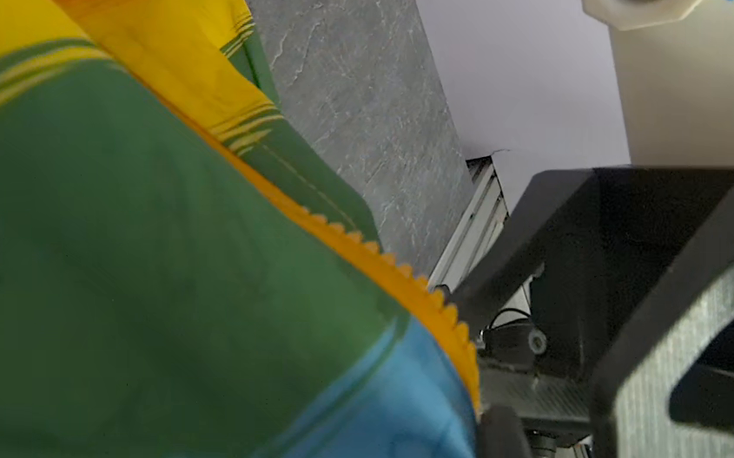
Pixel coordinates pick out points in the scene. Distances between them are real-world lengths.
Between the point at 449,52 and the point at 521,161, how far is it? Roughly 15.9 cm in a straight line.
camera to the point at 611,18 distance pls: 12.5 cm or so.
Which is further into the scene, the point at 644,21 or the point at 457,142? The farther one is the point at 457,142.
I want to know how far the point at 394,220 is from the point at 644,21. Roughly 40.2 cm in a straight line.
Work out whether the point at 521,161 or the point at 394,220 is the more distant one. That would be the point at 521,161.
